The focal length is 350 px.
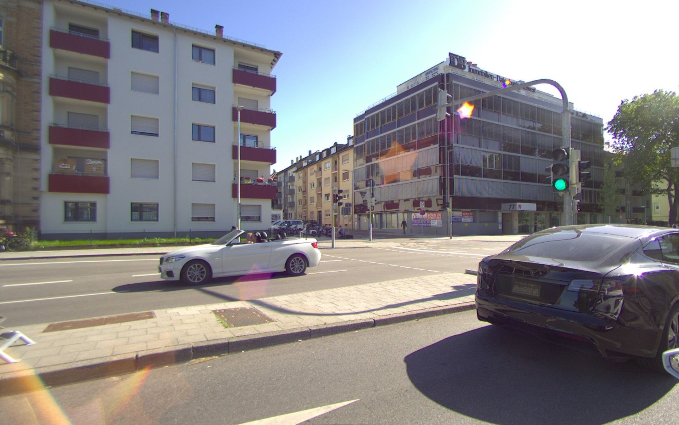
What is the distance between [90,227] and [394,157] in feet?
106

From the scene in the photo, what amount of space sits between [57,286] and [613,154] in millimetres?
63052

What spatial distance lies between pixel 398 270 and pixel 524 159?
41.0m

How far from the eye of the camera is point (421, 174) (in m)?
39.8

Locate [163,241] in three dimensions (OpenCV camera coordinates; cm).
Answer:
(-1066, 153, 2083)

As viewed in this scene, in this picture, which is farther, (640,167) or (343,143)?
(343,143)

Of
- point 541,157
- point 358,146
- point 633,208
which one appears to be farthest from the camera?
point 633,208

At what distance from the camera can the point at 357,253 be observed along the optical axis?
16.3 metres

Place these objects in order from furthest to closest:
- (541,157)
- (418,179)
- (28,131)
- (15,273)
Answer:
(541,157) > (418,179) > (28,131) > (15,273)

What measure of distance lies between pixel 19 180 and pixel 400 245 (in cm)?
2213

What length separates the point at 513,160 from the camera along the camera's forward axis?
43.5 m

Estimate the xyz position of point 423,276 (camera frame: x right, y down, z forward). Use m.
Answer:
(1.90, 1.37, 8.09)

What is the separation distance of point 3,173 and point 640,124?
61.1 metres

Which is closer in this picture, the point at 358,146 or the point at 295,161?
the point at 358,146

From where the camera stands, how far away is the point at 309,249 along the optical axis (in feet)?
33.5

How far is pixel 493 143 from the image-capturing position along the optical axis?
135 feet

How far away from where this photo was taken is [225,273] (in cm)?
904

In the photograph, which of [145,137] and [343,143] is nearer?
[145,137]

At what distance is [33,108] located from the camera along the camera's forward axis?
20.2 m

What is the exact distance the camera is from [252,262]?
9385 mm

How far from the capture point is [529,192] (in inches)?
1748

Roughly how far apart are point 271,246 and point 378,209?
3783cm

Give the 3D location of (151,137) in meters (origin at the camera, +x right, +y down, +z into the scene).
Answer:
(-12.75, -4.93, 23.25)
